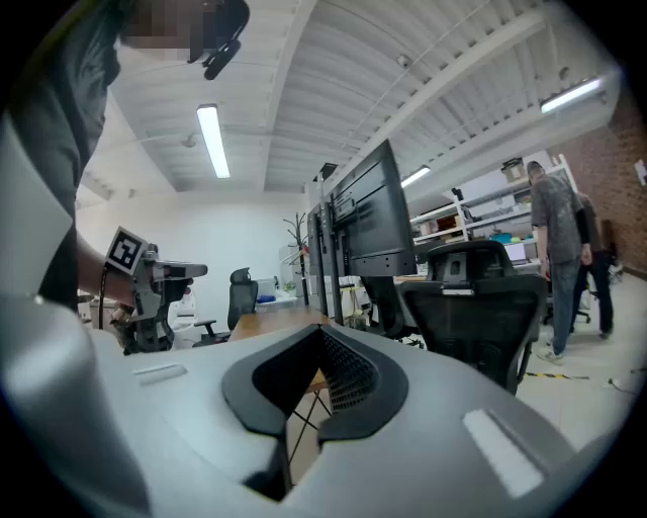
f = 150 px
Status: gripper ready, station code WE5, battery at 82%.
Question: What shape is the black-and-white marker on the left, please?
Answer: Square

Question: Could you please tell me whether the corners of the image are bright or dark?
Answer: Dark, nearly black

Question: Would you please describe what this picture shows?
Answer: A wide-angle view of an office or workshop with black mesh chairs, a large screen on a stand, shelves and a few people, seen past a grey gripper in the foreground.

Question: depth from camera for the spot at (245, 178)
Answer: It's 97.8 inches away.

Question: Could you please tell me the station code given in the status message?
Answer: The station code is WE5.

